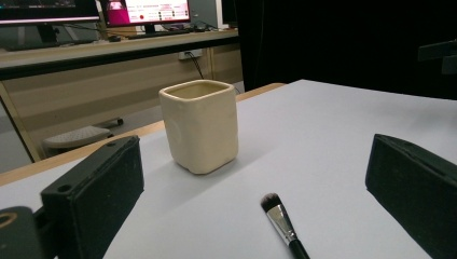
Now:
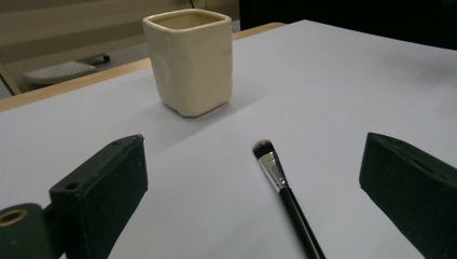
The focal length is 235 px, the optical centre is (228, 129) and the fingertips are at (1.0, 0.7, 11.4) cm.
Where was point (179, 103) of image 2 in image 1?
[190, 161]
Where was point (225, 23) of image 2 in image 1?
[230, 90]
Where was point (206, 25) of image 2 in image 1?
[213, 93]
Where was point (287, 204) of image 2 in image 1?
[297, 256]
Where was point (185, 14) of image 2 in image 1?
[195, 84]
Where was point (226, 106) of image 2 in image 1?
[234, 162]
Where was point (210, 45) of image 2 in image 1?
[217, 110]
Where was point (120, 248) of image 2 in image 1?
out of view
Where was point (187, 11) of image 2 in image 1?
[196, 82]
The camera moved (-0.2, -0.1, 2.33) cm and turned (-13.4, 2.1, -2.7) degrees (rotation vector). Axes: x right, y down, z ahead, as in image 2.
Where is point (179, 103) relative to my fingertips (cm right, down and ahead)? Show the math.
Same point in image 1: (190, 161)
Lens distortion: small
Without the rotation = (190, 161) rotated by (13.4, -2.1, 2.7) degrees = (181, 104)
Shift in x = 181 − 179 = 2 px, too small to triangulate
Depth by eye ≈ 28.2 cm
Right of the camera = (x − centre x) × depth / focal length = (179 − 228) × 28.2 / 235 = -5.9 cm
Down from the camera = (y − centre y) × depth / focal length = (103 − 129) × 28.2 / 235 = -3.1 cm
From the fingertips = (right, down, depth) − fingertips = (-5.9, -3.1, 28.2) − (1.0, 0.7, 11.4) = (-6.9, -3.8, 16.8) cm
Between the fingers? no
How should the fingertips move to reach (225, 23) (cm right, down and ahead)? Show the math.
Same point in image 1: (230, 90)
Lens distortion: small
Without the rotation = (230, 90) rotated by (13.4, -2.1, 2.7) degrees = (225, 30)
Shift in y = 30 − 23 = 7 px, too small to triangulate
Depth by eye ≈ 25.2 cm
Right of the camera = (x − centre x) × depth / focal length = (225 − 228) × 25.2 / 235 = -0.3 cm
Down from the camera = (y − centre y) × depth / focal length = (23 − 129) × 25.2 / 235 = -11.4 cm
From the fingertips = (right, down, depth) − fingertips = (-0.3, -11.4, 25.2) − (1.0, 0.7, 11.4) = (-1.3, -12.1, 13.8) cm
Between the fingers? no
